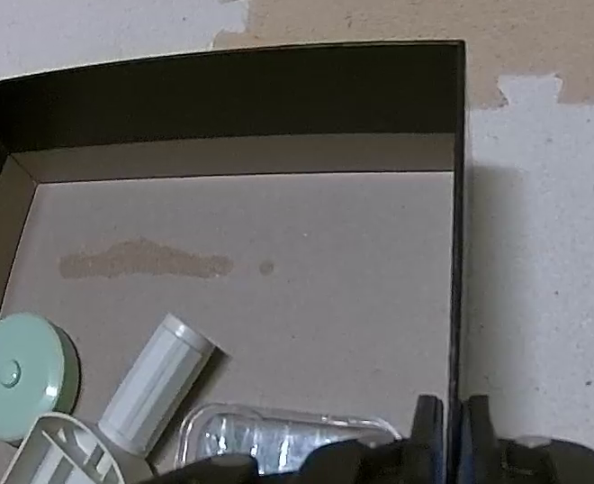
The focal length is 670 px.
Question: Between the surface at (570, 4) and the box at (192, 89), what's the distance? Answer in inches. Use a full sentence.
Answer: The direct distance between the surface at (570, 4) and the box at (192, 89) works out to 6.6 inches.

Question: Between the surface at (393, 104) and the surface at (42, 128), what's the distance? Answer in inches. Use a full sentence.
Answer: The direct distance between the surface at (393, 104) and the surface at (42, 128) works out to 5.5 inches.

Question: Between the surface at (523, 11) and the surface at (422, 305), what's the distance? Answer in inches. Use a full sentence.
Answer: The direct distance between the surface at (523, 11) and the surface at (422, 305) works out to 5.6 inches.

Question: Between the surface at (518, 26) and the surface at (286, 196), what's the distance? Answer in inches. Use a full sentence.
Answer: The direct distance between the surface at (518, 26) and the surface at (286, 196) works out to 4.8 inches.

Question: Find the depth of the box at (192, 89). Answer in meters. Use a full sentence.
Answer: The estimated depth of the box at (192, 89) from the camera is 0.219 meters.

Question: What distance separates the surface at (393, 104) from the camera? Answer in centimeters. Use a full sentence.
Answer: The distance from the camera to the surface at (393, 104) is 20.7 centimeters.

